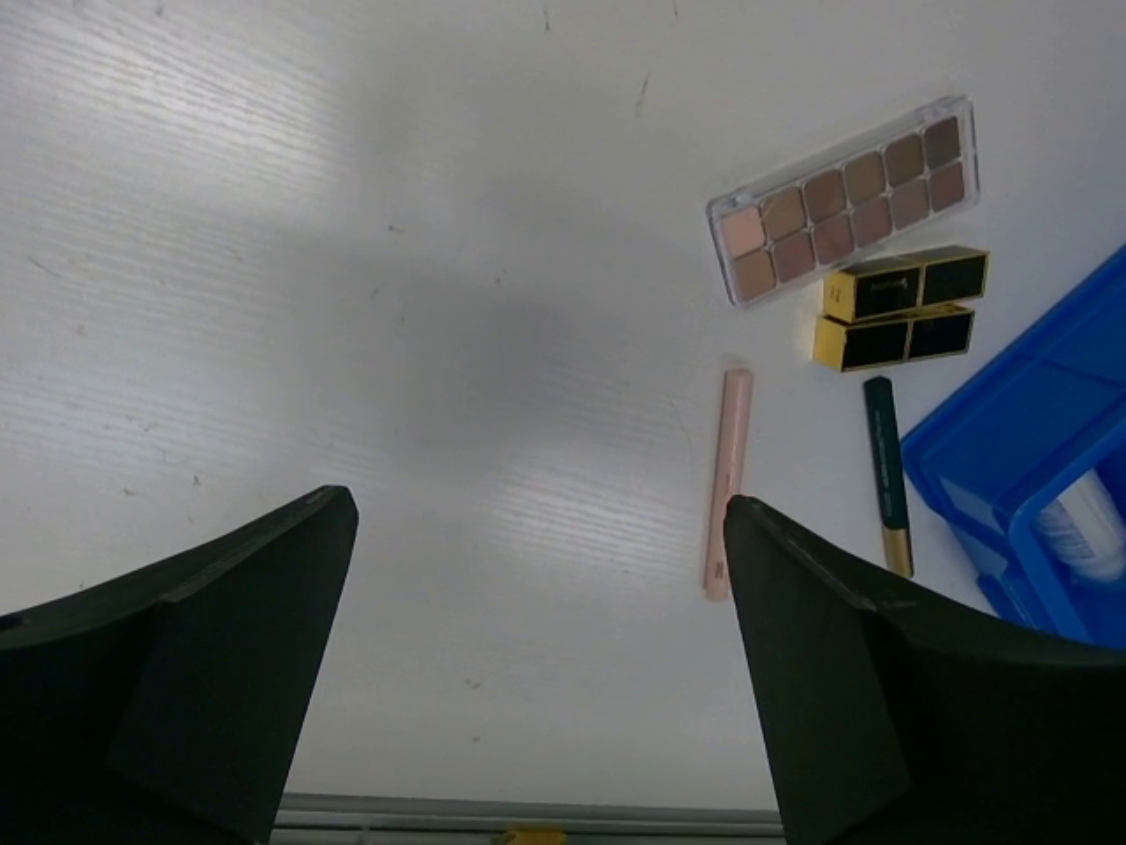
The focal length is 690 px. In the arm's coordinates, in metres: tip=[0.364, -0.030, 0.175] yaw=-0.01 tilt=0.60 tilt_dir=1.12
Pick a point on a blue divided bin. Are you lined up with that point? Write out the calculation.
Blue divided bin: pixel (1038, 421)
Going straight down, the gripper lands at: (445, 345)
Offset right in the picture ≈ 0.279 m
Offset up in the picture ≈ -0.042 m
Picture right, in the arm's axes = (cos(yaw), sin(yaw)) = (cos(-0.01), sin(-0.01)) = (1.000, -0.010)
Picture up, in the arm's axes = (-sin(yaw), cos(yaw)) = (0.010, 1.000)
Move = offset right × picture right + offset up × picture up = 0.279 × (1.000, -0.010) + (-0.042) × (0.010, 1.000) = (0.279, -0.045) m
Goal = tip + move = (0.364, -0.030) + (0.279, -0.045) = (0.643, -0.075) m
Distance to move = √(0.279² + (-0.045)²) = 0.283 m
Lined up (within 0.02 m)? 0.283 ≥ 0.02, so no
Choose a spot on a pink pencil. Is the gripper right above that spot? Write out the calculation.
Pink pencil: pixel (736, 379)
Going straight down, the gripper lands at: (445, 345)
Offset right in the picture ≈ 0.139 m
Offset up in the picture ≈ -0.025 m
Picture right, in the arm's axes = (cos(yaw), sin(yaw)) = (cos(-0.01), sin(-0.01)) = (1.000, -0.010)
Picture up, in the arm's axes = (-sin(yaw), cos(yaw)) = (0.010, 1.000)
Move = offset right × picture right + offset up × picture up = 0.139 × (1.000, -0.010) + (-0.025) × (0.010, 1.000) = (0.139, -0.026) m
Goal = tip + move = (0.364, -0.030) + (0.139, -0.026) = (0.503, -0.056) m
Distance to move = √(0.139² + (-0.026)²) = 0.141 m
Lined up (within 0.02 m)? 0.141 ≥ 0.02, so no
